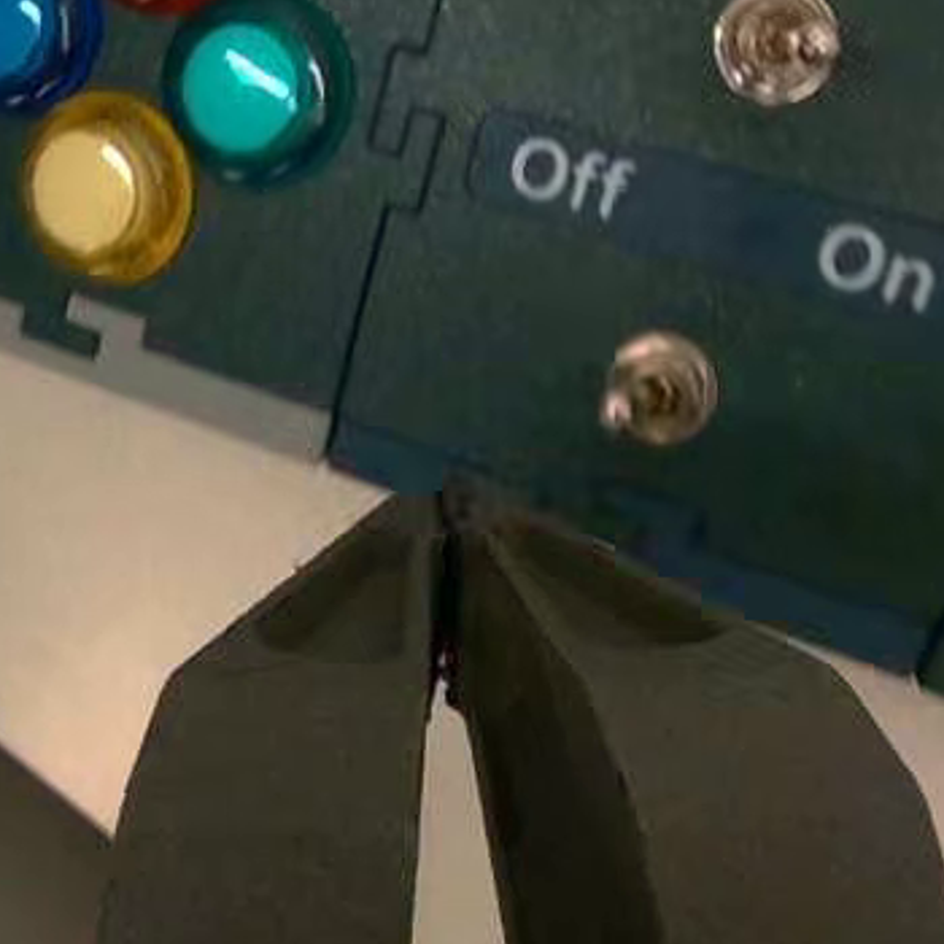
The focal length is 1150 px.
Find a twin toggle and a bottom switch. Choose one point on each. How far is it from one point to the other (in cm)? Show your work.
Twin toggle: at (778, 39), depth ~ 16.4 cm
Bottom switch: at (659, 389), depth ~ 17.8 cm
Difference in the image plane ~ 5.3 cm
Depth difference = 17.8 - 16.4 = 1.4 cm
Straight-line distance = sqrt(difference in the image plane**2 + depth difference**2) = sqrt(5.3**2 + 1.4**2) = 5.5 cm
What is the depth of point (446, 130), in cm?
18.1
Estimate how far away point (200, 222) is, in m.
0.197
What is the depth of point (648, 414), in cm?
17.9
